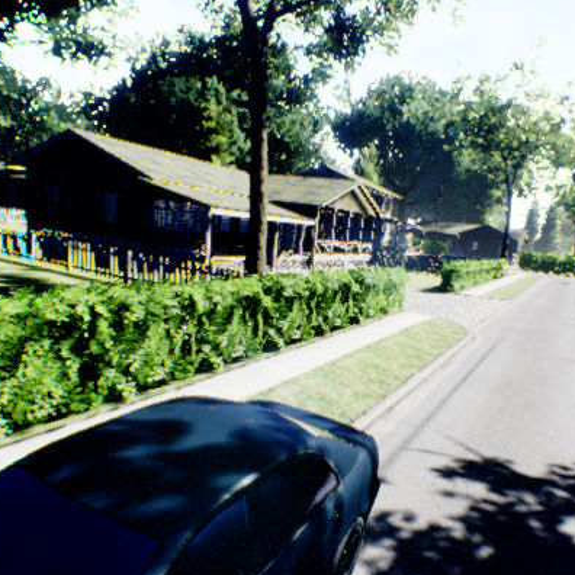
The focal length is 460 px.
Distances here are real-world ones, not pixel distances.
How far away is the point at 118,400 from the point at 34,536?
17.5ft

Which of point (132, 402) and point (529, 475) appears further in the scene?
point (132, 402)

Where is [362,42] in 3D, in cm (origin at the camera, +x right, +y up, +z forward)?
(265, 828, 1637)

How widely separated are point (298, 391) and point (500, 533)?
4.50 metres

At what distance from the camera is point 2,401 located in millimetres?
6066

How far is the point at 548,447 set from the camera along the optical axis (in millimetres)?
7061

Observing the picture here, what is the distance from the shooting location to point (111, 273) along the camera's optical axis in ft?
66.1

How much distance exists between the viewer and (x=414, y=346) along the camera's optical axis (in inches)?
509

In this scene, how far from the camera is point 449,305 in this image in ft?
72.6

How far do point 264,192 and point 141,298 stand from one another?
31.6ft

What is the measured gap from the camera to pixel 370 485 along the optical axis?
4229 millimetres

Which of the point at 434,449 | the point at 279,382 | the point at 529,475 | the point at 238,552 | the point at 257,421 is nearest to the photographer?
the point at 238,552

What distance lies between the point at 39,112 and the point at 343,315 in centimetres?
8880

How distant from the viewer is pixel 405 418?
26.1 ft

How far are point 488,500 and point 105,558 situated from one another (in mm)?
4869

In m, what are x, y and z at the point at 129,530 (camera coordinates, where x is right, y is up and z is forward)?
(-0.81, -1.28, 2.47)

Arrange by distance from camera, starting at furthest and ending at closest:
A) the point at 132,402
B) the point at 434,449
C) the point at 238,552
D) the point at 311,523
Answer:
the point at 132,402, the point at 434,449, the point at 311,523, the point at 238,552

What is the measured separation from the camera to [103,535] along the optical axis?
2462mm

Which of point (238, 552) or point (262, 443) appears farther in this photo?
point (262, 443)

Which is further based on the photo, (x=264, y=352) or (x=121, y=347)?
(x=264, y=352)

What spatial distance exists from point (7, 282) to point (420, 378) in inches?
581

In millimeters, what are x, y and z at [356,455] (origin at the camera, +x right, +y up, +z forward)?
(643, -1556, 4137)

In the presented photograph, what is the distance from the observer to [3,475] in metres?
2.98
